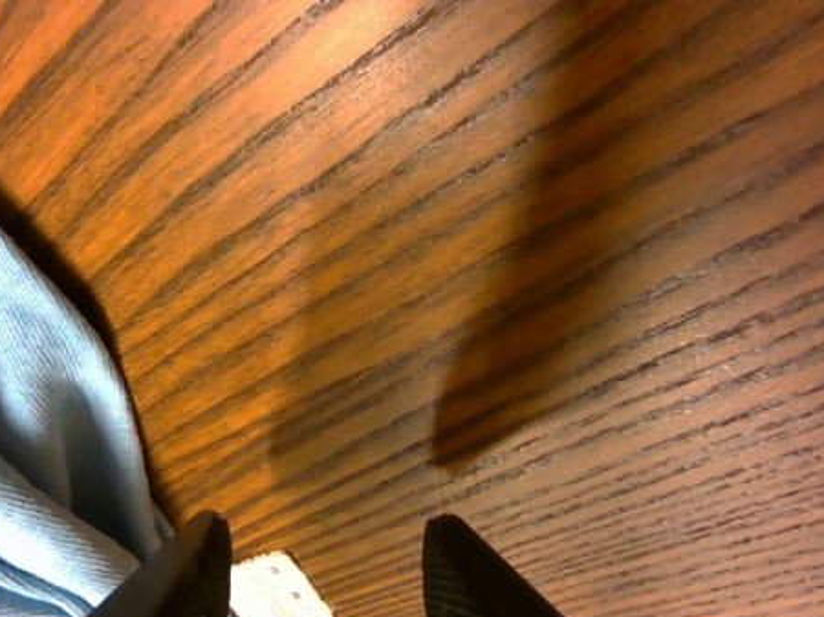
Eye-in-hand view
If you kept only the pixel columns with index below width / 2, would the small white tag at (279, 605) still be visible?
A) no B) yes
B
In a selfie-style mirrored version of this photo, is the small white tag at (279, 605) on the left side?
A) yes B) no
B
